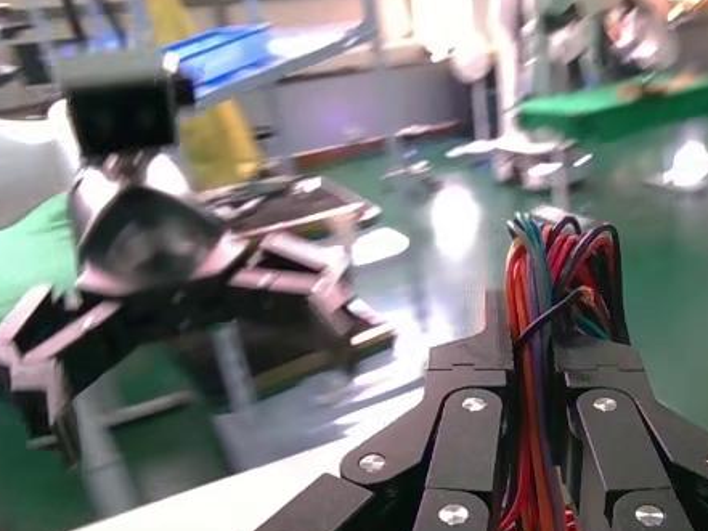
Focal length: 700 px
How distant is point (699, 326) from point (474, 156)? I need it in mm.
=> 3261 millimeters
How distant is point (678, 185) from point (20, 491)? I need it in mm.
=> 3817 millimeters
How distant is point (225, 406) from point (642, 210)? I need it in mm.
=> 2951 millimeters
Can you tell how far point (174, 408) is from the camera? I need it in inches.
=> 106.1 inches
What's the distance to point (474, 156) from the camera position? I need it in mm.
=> 5585 millimeters
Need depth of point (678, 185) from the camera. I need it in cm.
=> 423.0 centimeters
